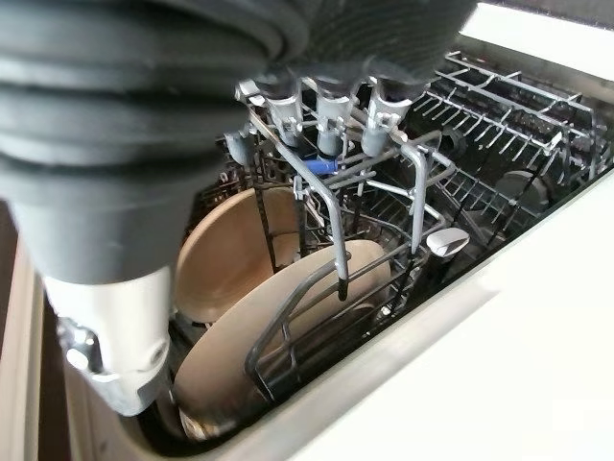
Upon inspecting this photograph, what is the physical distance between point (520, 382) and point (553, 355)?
0.022 metres

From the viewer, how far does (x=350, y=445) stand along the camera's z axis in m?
0.126

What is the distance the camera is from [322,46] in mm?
65

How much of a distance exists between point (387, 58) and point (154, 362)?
0.348 ft

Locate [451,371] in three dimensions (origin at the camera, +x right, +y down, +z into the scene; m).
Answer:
(0.073, 0.058, 0.140)

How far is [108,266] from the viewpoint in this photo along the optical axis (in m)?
0.066

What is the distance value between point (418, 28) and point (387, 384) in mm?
134

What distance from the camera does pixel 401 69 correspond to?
7.8cm

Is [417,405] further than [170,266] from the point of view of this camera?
Yes

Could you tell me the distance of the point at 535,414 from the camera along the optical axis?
0.410ft

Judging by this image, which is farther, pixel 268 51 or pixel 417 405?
pixel 417 405

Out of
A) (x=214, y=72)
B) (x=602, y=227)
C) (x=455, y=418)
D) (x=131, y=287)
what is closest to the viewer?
(x=214, y=72)

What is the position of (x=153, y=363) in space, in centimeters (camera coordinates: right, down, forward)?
(-4.3, 3.7, 9.4)

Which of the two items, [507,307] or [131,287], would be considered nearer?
[131,287]

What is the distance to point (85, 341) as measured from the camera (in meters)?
0.079

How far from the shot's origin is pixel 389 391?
13.7 centimetres

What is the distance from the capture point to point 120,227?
6.0cm

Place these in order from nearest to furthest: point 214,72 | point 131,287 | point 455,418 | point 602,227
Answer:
point 214,72 < point 131,287 < point 455,418 < point 602,227

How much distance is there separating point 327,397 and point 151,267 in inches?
4.20

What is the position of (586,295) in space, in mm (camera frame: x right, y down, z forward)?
(151, 26, 154)

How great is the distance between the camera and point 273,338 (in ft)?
0.647

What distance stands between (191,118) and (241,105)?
1.2 centimetres

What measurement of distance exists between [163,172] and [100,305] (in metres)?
0.039
